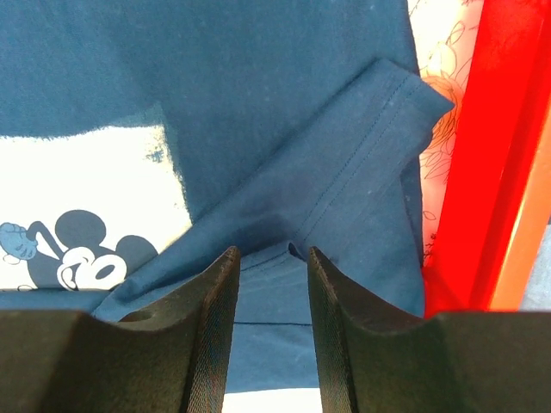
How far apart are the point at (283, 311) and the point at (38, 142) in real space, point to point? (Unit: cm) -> 17.1 centimeters
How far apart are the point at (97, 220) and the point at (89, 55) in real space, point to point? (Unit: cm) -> 8.6 centimeters
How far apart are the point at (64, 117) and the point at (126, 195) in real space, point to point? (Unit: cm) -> 4.8 centimeters
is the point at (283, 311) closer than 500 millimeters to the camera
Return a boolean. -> true
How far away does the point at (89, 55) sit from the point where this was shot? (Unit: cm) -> 15.5 centimeters
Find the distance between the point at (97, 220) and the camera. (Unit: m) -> 0.189 meters
